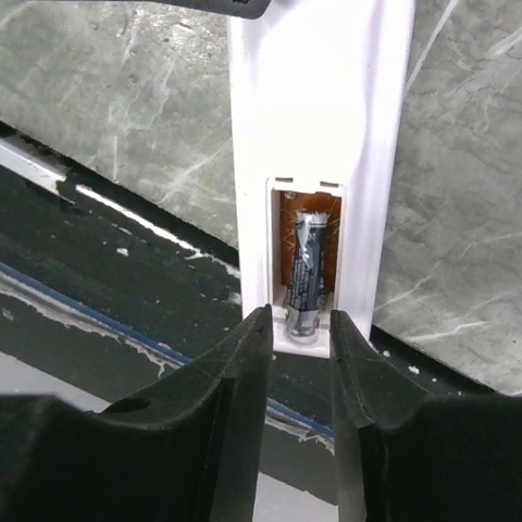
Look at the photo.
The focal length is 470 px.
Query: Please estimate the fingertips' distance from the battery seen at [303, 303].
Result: 1.0 cm
